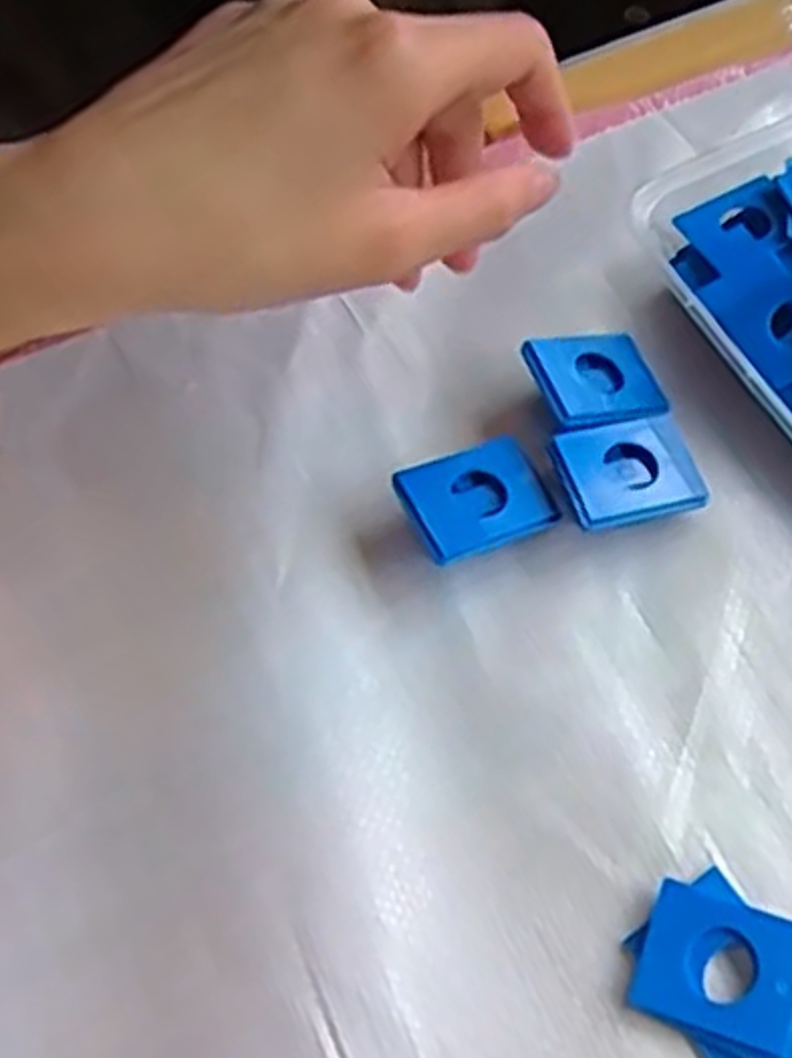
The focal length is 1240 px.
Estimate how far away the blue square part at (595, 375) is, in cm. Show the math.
Opposite edges: (521, 347), (668, 411)
Real size ≈ 5.2 cm
Apparent size = √((668 − 521)² + (411 − 347)²) = 160 px
Distance from the camera = focal length × real size ÷ apparent size = 1240 × 5.2 ÷ 160 = 40.3 cm
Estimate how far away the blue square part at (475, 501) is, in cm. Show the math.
Opposite edges: (412, 521), (540, 477)
Real size ≈ 4.2 cm
Apparent size = √((540 − 412)² + (521 − 477)²) = 135 px
Distance from the camera = focal length × real size ÷ apparent size = 1240 × 4.2 ÷ 135 = 38.6 cm
